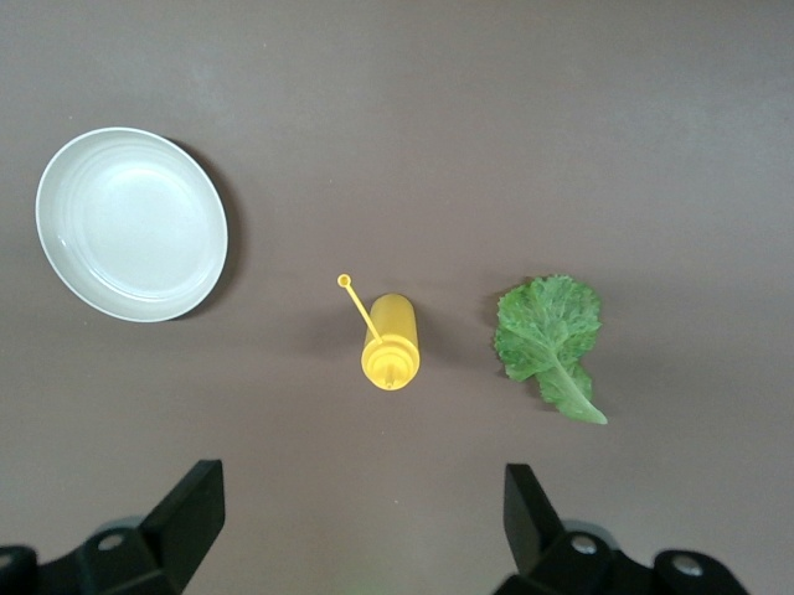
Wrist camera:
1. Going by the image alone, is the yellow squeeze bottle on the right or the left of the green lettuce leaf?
left
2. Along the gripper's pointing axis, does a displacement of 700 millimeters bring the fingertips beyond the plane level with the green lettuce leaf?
yes
